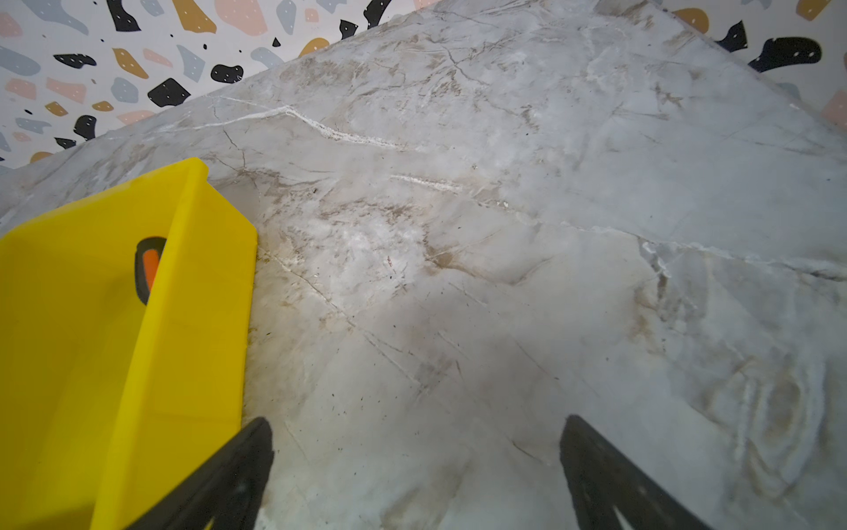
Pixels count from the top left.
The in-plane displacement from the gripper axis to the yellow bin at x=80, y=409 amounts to 255 mm left and 110 mm down.
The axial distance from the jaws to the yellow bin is 97 mm.
